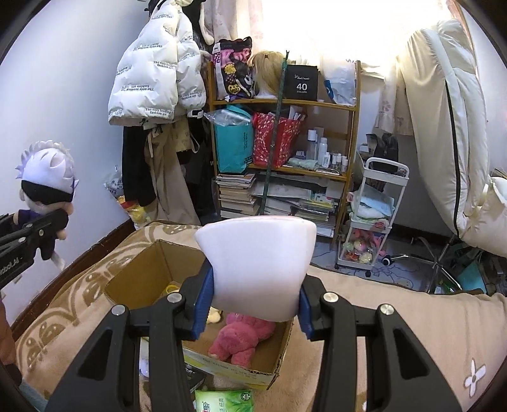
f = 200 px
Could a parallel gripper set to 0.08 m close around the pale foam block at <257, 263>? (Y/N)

Y

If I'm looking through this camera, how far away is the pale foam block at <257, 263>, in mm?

about 91 mm

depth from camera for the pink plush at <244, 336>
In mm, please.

about 225 mm

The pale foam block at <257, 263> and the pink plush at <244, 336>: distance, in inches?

about 7.8 in

